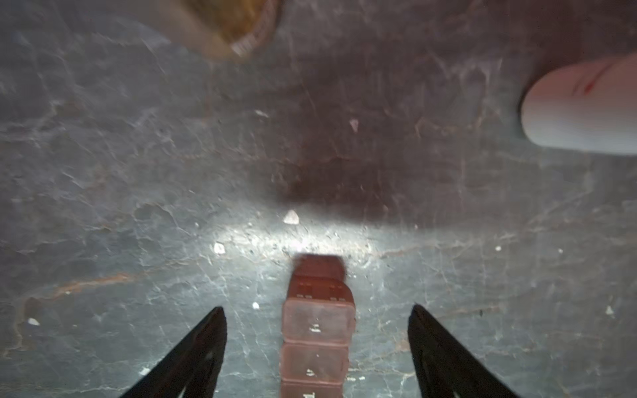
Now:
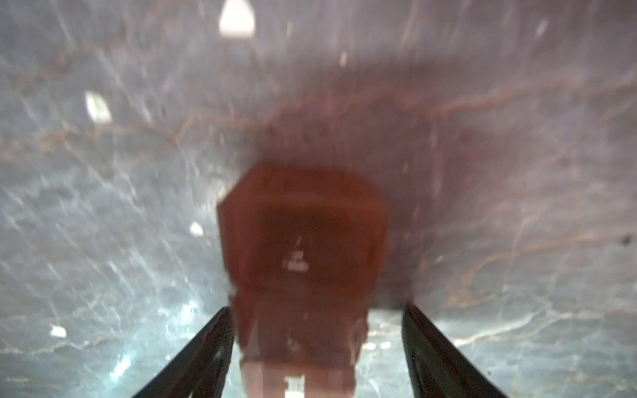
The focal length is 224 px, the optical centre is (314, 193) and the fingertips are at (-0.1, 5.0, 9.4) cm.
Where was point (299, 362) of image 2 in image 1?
[312, 383]
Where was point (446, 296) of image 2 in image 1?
[394, 344]
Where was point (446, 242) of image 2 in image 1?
[390, 313]
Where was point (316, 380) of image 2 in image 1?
[321, 395]
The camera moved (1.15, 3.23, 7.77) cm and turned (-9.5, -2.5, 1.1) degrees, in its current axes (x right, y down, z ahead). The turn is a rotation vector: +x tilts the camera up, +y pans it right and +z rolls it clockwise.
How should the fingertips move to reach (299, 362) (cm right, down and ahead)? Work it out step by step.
Match in image 1: (312, 383)
Lens distortion: small, but non-square pixels can throw off triangulation
Depth by eye ~ 7.2 cm
Right of the camera ~ -0.5 cm
Down from the camera ~ 5.1 cm
Offset = (right, down, depth) - fingertips = (-0.5, 5.1, 7.2) - (-0.1, 5.0, 9.4) = (-0.4, 0.1, -2.2) cm
Is that point where the fingertips would close? yes
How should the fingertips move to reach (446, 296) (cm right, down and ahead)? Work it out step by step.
Match in image 1: (394, 344)
Lens distortion: small
With the camera's turn undone = (394, 344) rotated by (9.5, 2.5, -1.1) degrees = (400, 295)
Disparity in x = 400 - 446 = -46 px
Pixels from centre = 400 - 314 = 86 px
Depth = (focal length * move right - pixels from centre * move ahead) / disparity = (224 * 1.15 - 86 * 7.77) / (-46) = (257.6 - 668.22) / (-46) = -410.62 / (-46) = 8.9 cm
Right of the camera ~ 5.2 cm
Down from the camera ~ 3.8 cm
Offset = (right, down, depth) - fingertips = (5.2, 3.8, 8.9) - (-0.1, 5.0, 9.4) = (5.3, -1.2, -0.5) cm
Is that point where the fingertips would close? no
